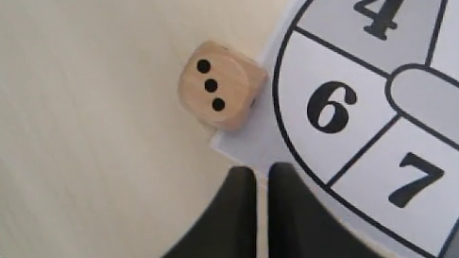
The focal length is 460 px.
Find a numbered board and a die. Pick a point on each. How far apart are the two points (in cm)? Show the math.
Numbered board: pixel (404, 100), depth ≈ 20.2 cm
Die: pixel (221, 81), depth ≈ 18.4 cm
Offset across the image ≈ 7.9 cm
Depth offset = 20.2 − 18.4 = 1.8 cm
Total distance = √(offset across the image² + depth offset²) = √(7.9² + 1.8²) = 8.1 cm
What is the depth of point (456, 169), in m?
0.20
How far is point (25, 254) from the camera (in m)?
0.23
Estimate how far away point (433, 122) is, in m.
0.20
